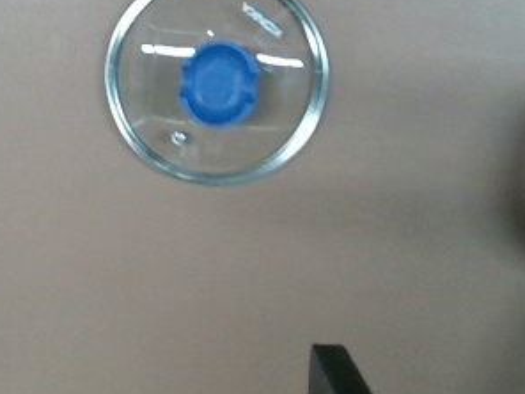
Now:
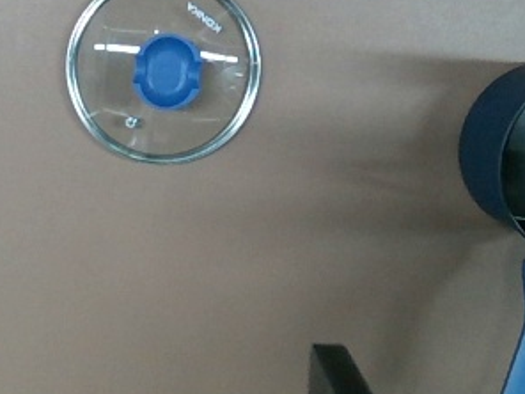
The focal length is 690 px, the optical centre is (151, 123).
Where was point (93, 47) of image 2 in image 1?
[138, 49]
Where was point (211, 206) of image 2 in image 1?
[269, 232]
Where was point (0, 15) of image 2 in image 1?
[33, 16]
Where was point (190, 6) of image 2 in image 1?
[246, 7]
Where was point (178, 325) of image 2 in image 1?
[230, 363]
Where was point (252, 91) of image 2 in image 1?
[317, 102]
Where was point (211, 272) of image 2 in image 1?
[268, 305]
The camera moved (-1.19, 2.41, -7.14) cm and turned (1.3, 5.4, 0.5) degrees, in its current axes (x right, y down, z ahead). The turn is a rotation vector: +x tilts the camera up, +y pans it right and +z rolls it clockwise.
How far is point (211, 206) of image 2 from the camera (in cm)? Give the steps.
In image 1: (269, 232)
Lens distortion: small
Corrected for the turn = (269, 232) rotated by (-1.3, -5.4, -0.5) degrees = (204, 246)
Disparity in y = 246 - 206 = 40 px
Pixels from centre = 246 - 123 = 123 px
Depth = (focal length · move down - pixels from centre · move ahead) / disparity = (690 · 2.41 - 123 · (-7.14)) / 40 = (1662.9 - (-878.22)) / 40 = 2541.12 / 40 = 63.5 cm
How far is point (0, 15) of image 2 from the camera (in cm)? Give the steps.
In image 1: (33, 16)
Lens distortion: small
Corrected for the turn = (33, 16) rotated by (-1.3, -5.4, -0.5) degrees = (-36, 31)
Disparity in x = -36 - 0 = -36 px
Pixels from centre = -36 - 151 = -187 px
Depth = (focal length · move right - pixels from centre · move ahead) / disparity = (690 · (-1.19) - (-187) · (-7.14)) / (-36) = (-821.1 - 1335.18) / (-36) = -2156.28 / (-36) = 59.9 cm
